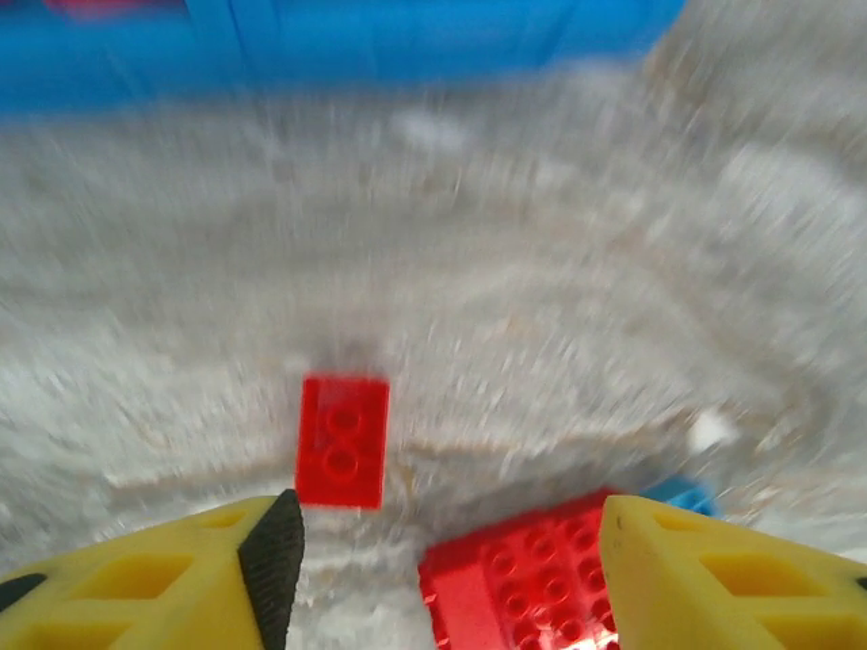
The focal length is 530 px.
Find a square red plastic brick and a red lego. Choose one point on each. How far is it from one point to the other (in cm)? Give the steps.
Square red plastic brick: pixel (344, 409), depth ≈ 19.3 cm
Red lego: pixel (516, 585), depth ≈ 19.6 cm
Difference across the image ≈ 9.1 cm
Depth difference = 19.6 − 19.3 = 0.3 cm
Distance = √(difference across the image² + depth difference²) = √(9.1² + 0.3²) = 9.1 cm
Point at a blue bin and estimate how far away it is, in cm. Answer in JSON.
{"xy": [170, 48], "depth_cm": 16.9}
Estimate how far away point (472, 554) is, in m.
0.195
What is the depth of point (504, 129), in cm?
23.4
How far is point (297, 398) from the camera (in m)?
0.217
